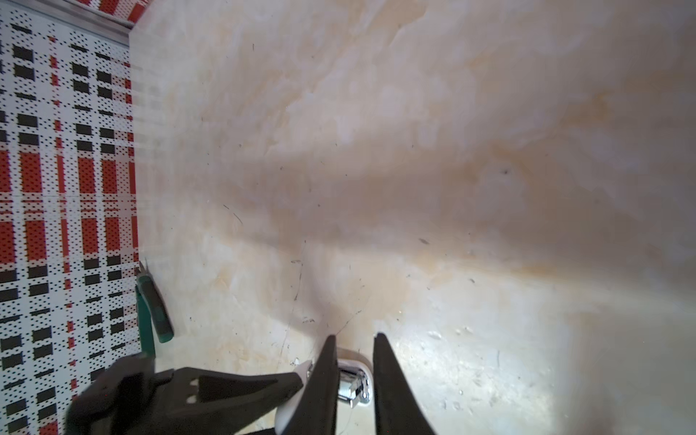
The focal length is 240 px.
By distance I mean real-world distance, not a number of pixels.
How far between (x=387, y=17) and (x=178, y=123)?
0.361 m

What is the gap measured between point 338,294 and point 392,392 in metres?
0.136

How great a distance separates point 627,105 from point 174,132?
496 mm

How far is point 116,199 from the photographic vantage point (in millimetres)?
545

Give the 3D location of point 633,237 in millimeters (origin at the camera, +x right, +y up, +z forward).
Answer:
(118, -10, 102)

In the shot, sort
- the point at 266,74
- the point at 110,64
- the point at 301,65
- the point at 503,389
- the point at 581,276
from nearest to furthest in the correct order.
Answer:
the point at 581,276
the point at 503,389
the point at 301,65
the point at 266,74
the point at 110,64

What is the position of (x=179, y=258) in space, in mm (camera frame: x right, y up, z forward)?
(-278, -69, 390)

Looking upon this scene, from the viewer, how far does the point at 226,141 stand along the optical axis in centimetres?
29.3

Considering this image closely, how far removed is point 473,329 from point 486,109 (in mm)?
116

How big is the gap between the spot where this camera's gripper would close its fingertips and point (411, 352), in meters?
0.088

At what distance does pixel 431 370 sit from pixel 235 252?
24.0cm

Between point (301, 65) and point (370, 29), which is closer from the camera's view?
point (370, 29)

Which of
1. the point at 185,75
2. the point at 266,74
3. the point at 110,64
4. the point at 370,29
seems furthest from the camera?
the point at 110,64

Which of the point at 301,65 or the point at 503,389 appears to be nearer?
the point at 503,389

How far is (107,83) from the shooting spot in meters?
0.531

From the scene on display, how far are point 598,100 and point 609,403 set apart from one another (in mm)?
127

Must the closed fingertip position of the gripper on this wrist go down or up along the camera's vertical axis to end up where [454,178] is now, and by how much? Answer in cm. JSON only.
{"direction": "up", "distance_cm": 6.9}

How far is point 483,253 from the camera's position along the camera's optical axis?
0.446 ft

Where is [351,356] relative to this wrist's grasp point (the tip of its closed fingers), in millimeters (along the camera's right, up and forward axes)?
(0, -56, 99)

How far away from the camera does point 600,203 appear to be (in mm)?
108

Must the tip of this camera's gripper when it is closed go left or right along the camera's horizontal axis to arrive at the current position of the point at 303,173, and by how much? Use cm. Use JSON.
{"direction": "left", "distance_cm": 4.3}

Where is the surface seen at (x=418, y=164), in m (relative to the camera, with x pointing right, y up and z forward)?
(0.042, 0.029, 0.156)

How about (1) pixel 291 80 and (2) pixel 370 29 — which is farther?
(1) pixel 291 80

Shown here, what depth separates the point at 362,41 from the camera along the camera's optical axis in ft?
0.580

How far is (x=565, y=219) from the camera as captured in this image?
11.5 centimetres

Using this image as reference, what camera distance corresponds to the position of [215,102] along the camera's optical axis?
306 millimetres

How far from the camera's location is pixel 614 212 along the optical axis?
0.106 metres
